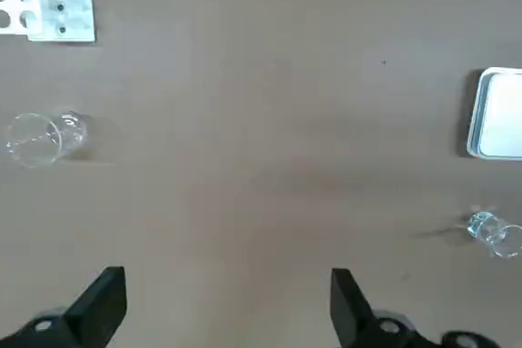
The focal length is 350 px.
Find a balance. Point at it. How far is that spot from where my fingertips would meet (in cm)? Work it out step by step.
Where the fingertips would meet: at (230, 273), depth ≈ 15.6 cm
Balance: at (507, 115), depth ≈ 57.1 cm
Ahead = object depth - fingertip depth = 57.1 - 15.6 = 41.5 cm
Right of the fingertips ≈ 43.0 cm
Down from the fingertips ≈ -12.2 cm
Straight-line distance = sqrt(ahead^2 + right^2 + down^2) = sqrt(41.5^2 + 43.0^2 + (-12.2)^2) = 61.0 cm
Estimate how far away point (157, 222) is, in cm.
62.7
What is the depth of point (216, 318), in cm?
67.1
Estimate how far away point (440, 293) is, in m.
0.676
